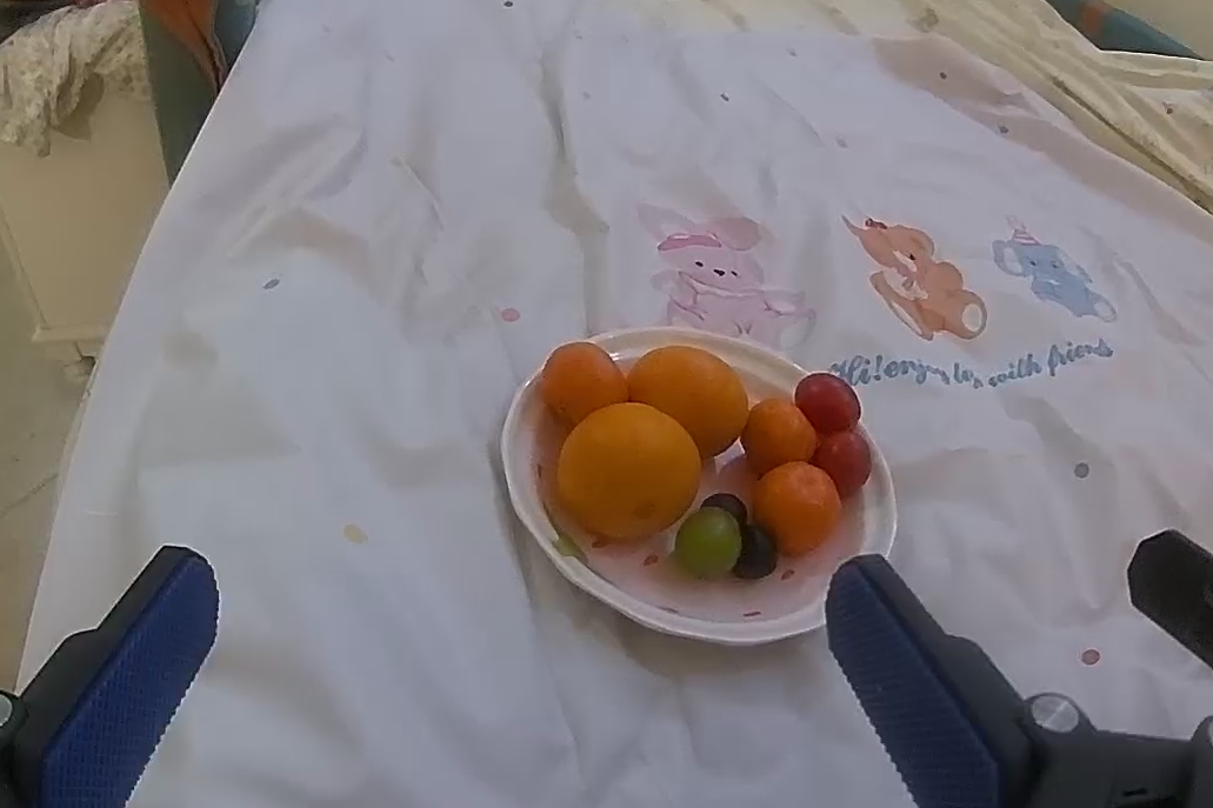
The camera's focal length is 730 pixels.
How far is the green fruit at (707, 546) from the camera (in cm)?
32.4
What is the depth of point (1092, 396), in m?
0.39
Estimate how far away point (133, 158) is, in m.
0.73
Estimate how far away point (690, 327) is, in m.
0.44
